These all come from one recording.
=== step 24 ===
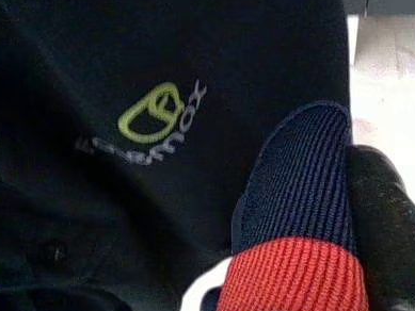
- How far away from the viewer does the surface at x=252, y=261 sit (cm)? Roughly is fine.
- From where the picture was taken, the surface at x=252, y=261 is about 6 centimetres away.
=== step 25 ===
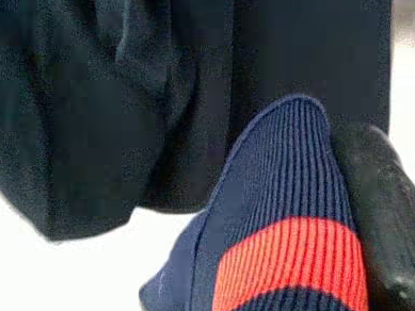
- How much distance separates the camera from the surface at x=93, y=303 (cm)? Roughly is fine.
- The camera is separated from the surface at x=93, y=303 by 78 centimetres.
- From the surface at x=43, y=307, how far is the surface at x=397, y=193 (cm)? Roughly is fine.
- The distance from the surface at x=43, y=307 to the surface at x=397, y=193 is 83 centimetres.
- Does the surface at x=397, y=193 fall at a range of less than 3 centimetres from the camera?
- no
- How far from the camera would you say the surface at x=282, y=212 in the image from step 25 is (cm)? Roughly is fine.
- The range from the camera to the surface at x=282, y=212 in the image from step 25 is 6 centimetres.
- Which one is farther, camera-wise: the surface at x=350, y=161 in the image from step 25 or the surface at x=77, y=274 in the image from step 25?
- Measured from the camera, the farther of the surface at x=350, y=161 in the image from step 25 and the surface at x=77, y=274 in the image from step 25 is the surface at x=77, y=274 in the image from step 25.
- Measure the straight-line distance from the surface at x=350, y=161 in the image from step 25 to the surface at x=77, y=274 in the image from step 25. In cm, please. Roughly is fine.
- The surface at x=77, y=274 in the image from step 25 lies at a distance from the surface at x=350, y=161 in the image from step 25 of about 81 centimetres.
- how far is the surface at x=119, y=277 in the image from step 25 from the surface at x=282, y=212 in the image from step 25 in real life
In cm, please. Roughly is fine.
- As the crow flies, the surface at x=282, y=212 in the image from step 25 to the surface at x=119, y=277 in the image from step 25 is 78 centimetres.
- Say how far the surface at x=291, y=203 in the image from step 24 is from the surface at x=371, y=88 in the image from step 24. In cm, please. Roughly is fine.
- The surface at x=291, y=203 in the image from step 24 and the surface at x=371, y=88 in the image from step 24 sit about 86 centimetres from each other.
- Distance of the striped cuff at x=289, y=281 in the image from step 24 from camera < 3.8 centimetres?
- no
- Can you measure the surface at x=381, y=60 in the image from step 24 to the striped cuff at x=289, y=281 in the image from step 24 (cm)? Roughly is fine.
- Straight-line distance, the surface at x=381, y=60 in the image from step 24 to the striped cuff at x=289, y=281 in the image from step 24: 91 centimetres.
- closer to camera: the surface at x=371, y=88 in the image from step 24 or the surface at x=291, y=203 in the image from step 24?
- Between the surface at x=371, y=88 in the image from step 24 and the surface at x=291, y=203 in the image from step 24, the lens is nearest to the surface at x=291, y=203 in the image from step 24.
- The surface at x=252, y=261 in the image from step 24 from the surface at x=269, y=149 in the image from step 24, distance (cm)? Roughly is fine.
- The straight-line distance between the surface at x=252, y=261 in the image from step 24 and the surface at x=269, y=149 in the image from step 24 is 3 centimetres.
